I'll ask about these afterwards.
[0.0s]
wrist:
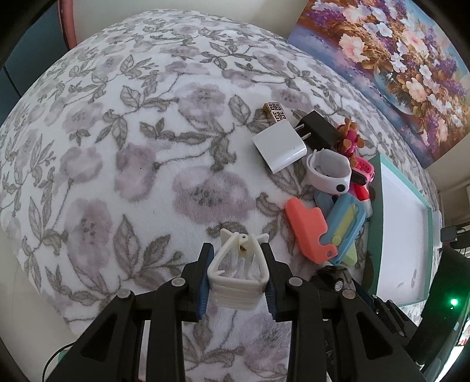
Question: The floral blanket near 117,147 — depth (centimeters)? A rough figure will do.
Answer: 16 cm

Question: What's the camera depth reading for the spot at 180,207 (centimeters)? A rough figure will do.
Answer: 16 cm

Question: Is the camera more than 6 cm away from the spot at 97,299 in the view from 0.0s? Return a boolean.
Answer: true

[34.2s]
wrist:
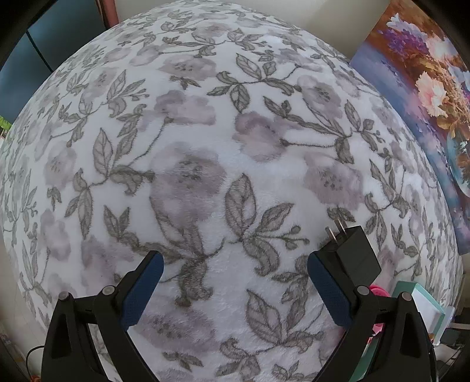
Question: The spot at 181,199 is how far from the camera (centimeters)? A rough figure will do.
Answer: 14 cm

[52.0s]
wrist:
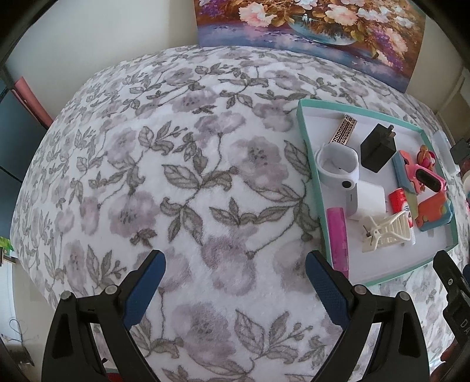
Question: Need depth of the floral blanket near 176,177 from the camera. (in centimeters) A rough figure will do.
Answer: 21 cm

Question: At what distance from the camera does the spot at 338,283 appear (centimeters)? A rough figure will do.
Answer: 7 cm

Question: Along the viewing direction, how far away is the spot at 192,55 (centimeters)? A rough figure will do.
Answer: 33 cm

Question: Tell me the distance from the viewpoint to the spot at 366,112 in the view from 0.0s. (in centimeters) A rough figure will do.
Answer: 29 cm

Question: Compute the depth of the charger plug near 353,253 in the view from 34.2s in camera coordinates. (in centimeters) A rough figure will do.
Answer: 12 cm

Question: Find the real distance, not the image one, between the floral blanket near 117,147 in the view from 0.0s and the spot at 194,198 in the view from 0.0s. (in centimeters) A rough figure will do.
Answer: 11 cm

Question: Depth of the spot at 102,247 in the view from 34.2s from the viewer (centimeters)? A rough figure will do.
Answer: 12 cm

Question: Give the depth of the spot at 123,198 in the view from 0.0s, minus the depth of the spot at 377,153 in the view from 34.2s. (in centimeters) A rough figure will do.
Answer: -2 cm

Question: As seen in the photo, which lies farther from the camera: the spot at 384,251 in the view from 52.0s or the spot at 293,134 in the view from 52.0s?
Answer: the spot at 293,134 in the view from 52.0s

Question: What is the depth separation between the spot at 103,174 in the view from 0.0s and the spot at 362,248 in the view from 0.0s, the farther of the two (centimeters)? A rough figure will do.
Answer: 5 cm

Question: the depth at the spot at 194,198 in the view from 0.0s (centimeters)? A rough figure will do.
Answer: 16 cm

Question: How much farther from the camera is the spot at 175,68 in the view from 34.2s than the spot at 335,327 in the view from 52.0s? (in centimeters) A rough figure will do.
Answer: 3 cm

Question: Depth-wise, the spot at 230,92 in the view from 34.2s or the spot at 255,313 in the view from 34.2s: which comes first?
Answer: the spot at 255,313 in the view from 34.2s

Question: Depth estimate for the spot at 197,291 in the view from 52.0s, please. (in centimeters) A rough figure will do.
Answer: 16 cm

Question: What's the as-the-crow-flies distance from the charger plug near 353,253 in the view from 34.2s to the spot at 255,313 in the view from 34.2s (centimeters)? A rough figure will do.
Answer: 9 cm

